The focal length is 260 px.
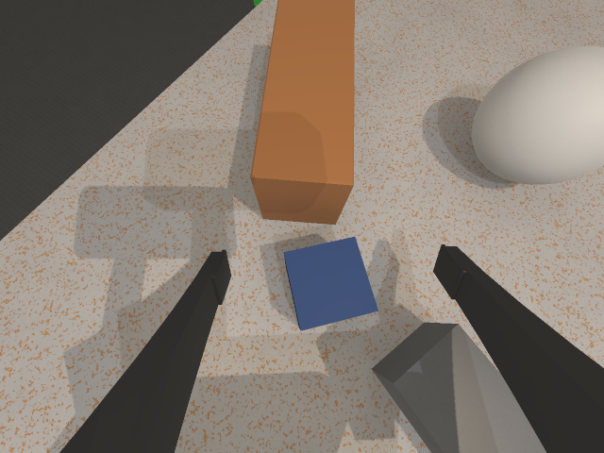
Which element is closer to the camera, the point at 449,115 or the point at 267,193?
the point at 267,193

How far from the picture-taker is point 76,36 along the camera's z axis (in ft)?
4.34

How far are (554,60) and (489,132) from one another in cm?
3.6

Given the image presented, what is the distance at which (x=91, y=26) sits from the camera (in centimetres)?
134.9

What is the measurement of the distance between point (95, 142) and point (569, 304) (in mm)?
1486

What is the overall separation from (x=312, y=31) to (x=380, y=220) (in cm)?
10.7

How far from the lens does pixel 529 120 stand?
11.9 centimetres

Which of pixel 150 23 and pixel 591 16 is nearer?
pixel 591 16

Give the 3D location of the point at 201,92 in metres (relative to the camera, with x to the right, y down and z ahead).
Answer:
(-0.070, -0.094, 0.180)

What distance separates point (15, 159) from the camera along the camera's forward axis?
1.08 m

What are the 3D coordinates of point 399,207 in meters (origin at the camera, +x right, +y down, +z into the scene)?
(0.059, -0.012, 0.156)

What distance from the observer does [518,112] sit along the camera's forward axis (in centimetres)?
12.2

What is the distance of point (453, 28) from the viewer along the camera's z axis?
211 mm

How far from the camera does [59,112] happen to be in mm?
1164

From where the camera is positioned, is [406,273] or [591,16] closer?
[406,273]

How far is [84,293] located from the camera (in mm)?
134

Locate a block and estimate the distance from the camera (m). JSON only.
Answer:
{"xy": [328, 283], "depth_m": 0.108}

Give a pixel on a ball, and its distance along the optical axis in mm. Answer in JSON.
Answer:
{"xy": [545, 118], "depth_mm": 115}

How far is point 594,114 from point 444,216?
7.2cm
